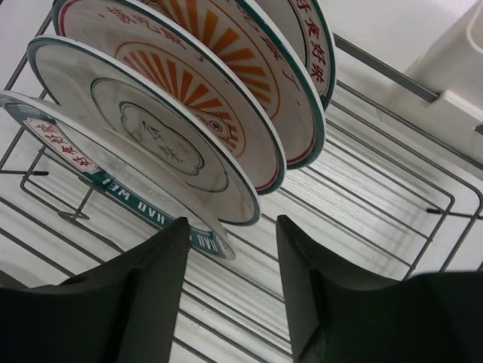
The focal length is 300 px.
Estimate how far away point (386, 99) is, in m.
0.228
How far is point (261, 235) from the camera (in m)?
0.303
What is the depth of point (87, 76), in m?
0.176
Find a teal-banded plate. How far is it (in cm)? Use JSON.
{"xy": [109, 96], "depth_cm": 19.5}
